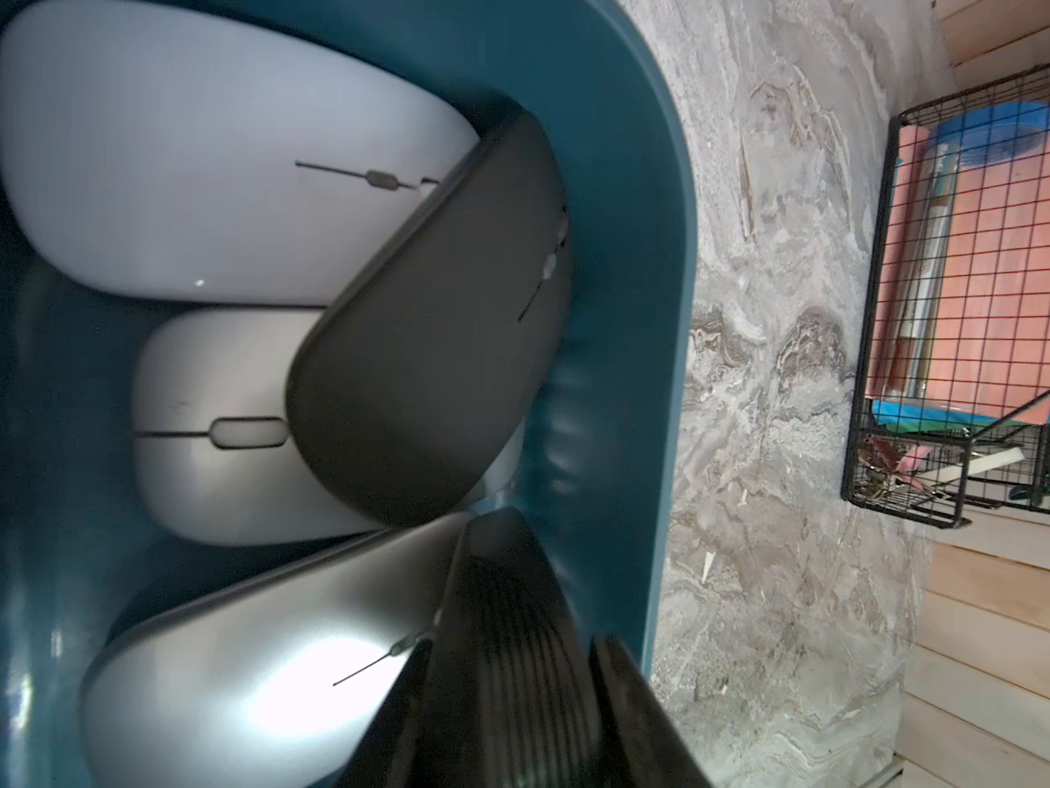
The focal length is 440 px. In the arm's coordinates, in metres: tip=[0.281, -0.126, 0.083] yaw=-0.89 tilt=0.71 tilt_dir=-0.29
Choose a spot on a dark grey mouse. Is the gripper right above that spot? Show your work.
Dark grey mouse: pixel (430, 342)
Going straight down, the gripper lands at: (427, 570)
Gap right in the picture ~ -0.013 m
Gap up in the picture ~ 0.062 m
Picture right, in the arm's axes = (cos(yaw), sin(yaw)) = (cos(-0.89), sin(-0.89)) = (0.629, -0.777)
Picture up, in the arm's axes = (-sin(yaw), cos(yaw)) = (0.777, 0.629)
Move = gap right * picture right + gap up * picture up = -0.013 * (0.629, -0.777) + 0.062 * (0.777, 0.629) = (0.040, 0.049) m
Goal = tip + move = (0.281, -0.126) + (0.040, 0.049) = (0.321, -0.077) m
Distance to move = sqrt(0.040**2 + 0.049**2) = 0.063 m
Lined up (within 0.02 m)? 0.063 >= 0.02, so no
